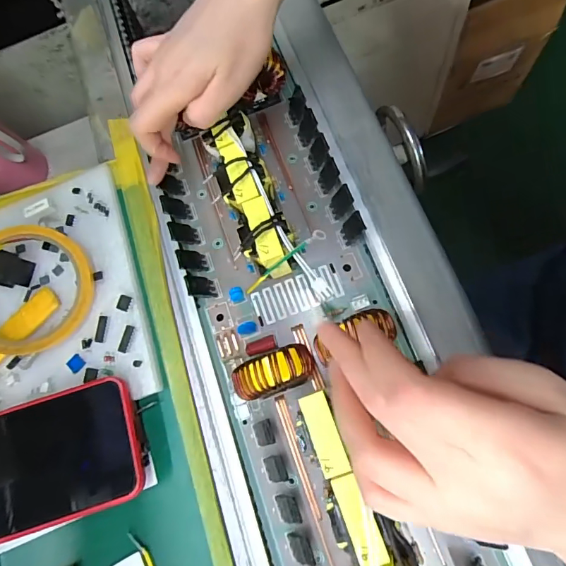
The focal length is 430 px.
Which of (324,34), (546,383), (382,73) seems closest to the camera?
(546,383)

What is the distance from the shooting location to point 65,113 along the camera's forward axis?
0.62 m

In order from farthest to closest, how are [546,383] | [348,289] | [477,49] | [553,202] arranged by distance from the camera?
[553,202] → [477,49] → [348,289] → [546,383]

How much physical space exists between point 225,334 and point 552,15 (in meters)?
0.96

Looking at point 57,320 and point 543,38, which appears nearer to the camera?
point 57,320

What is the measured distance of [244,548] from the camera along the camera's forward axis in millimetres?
282

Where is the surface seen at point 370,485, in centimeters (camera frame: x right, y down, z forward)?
(3.4, 7.8, 17.1)

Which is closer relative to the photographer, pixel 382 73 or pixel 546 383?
pixel 546 383

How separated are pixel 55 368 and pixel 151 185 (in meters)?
0.15

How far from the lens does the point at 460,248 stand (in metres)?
1.32

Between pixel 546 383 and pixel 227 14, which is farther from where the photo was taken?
pixel 227 14

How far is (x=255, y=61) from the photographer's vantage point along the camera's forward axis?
0.26 metres

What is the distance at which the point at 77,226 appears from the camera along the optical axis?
1.113 feet

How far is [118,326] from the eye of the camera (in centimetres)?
31.4

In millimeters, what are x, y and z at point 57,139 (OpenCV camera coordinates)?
(-275, -176, 518)

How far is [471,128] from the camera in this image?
1229mm

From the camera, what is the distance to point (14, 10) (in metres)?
0.54

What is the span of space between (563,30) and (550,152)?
1.021 ft

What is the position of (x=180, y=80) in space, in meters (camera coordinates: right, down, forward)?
(-0.063, -0.124, 0.257)

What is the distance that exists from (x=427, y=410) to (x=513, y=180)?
131.8cm

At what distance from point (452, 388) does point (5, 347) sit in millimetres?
298

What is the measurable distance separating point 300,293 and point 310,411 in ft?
0.32

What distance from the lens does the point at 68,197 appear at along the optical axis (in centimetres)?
34.3
